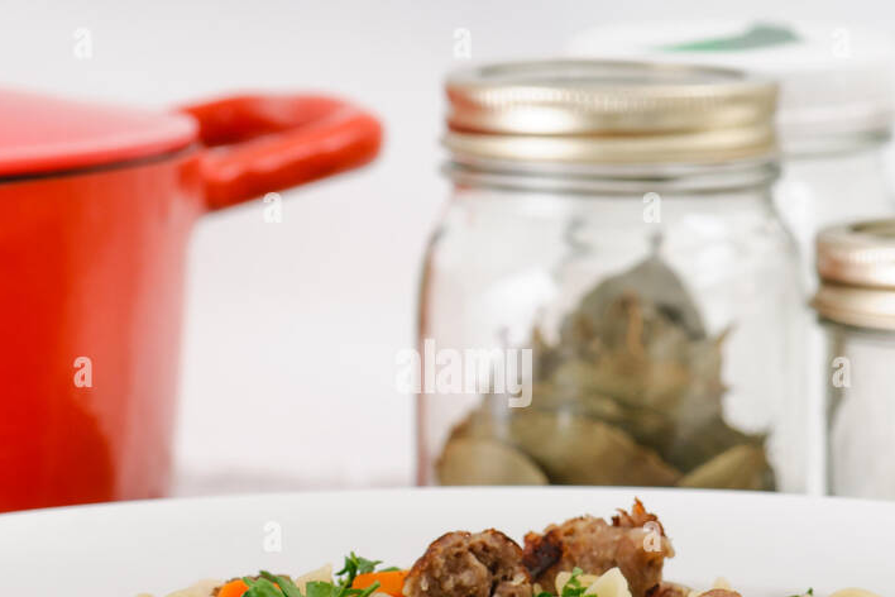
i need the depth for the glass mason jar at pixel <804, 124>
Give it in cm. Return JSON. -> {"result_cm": 76.8}
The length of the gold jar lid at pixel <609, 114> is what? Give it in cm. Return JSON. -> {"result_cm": 7.1}
